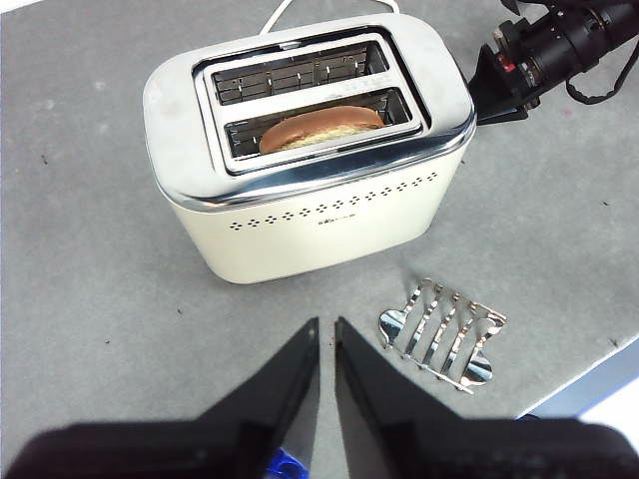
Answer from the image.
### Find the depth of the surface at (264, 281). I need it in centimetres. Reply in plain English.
Looking through the camera, the surface at (264, 281) is about 47.8 cm away.

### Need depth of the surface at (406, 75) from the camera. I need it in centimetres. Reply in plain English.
Seen from the camera, the surface at (406, 75) lies at a depth of 35.5 cm.

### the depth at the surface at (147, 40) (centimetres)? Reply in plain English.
Looking through the camera, the surface at (147, 40) is about 58.9 cm away.

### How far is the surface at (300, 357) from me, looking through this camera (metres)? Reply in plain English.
Looking through the camera, the surface at (300, 357) is about 0.103 m away.

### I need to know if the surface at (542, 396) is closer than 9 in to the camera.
no

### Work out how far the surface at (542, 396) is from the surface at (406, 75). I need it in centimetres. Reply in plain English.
The straight-line distance between the surface at (542, 396) and the surface at (406, 75) is 32.0 cm.

